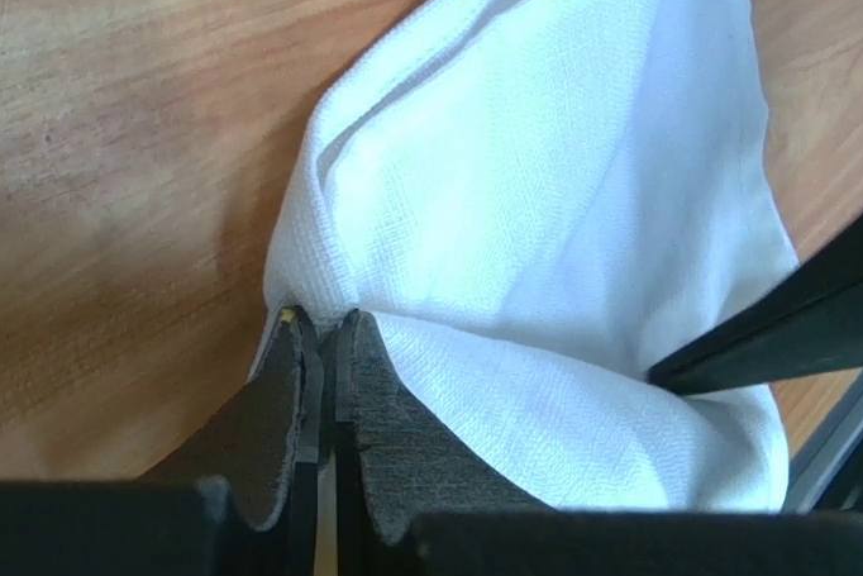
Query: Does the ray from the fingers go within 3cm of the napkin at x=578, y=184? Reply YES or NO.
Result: NO
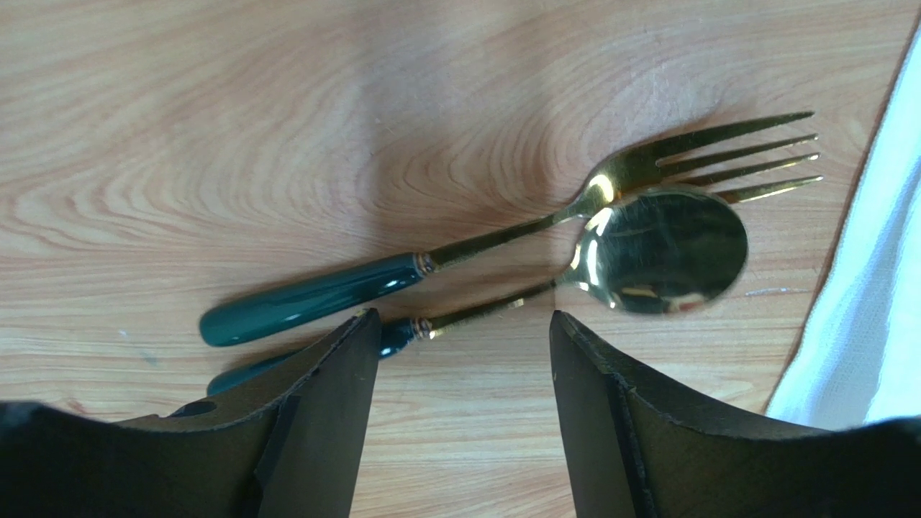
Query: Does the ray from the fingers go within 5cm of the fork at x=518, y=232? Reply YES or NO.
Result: YES
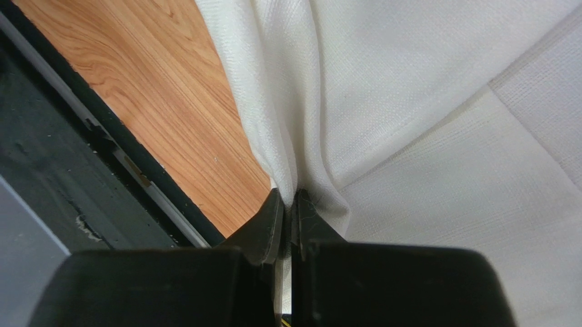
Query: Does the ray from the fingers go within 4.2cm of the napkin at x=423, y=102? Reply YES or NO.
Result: NO
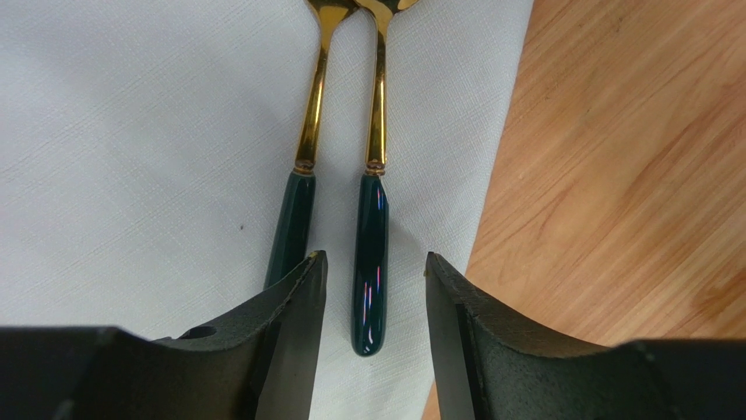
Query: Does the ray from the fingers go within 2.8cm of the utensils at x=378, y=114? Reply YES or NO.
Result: NO
